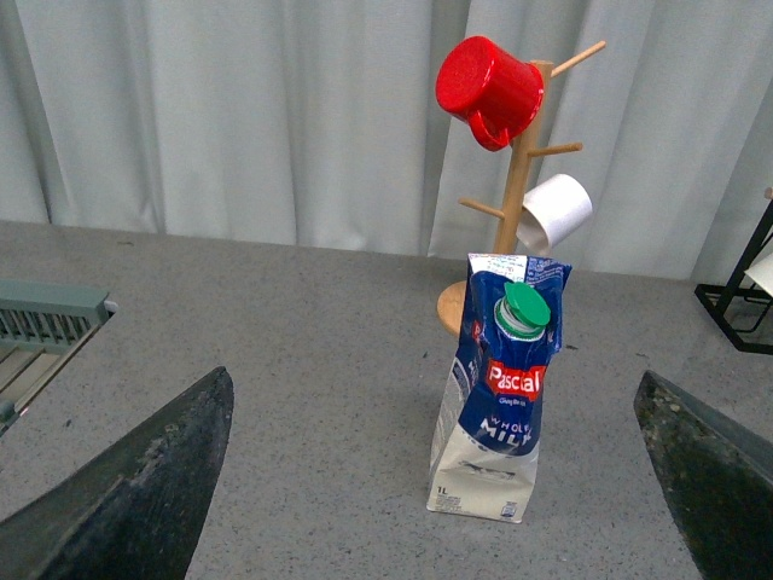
The planar move that aligns the end effector with the red mug at (490, 91) is 3 inches to the right and 1 inch up.
The Euclidean distance from the gripper fingertips to the milk at (498, 393) is 7 inches.
The forward distance from the fingertips along the tool axis to the red mug at (490, 91) is 14 inches.
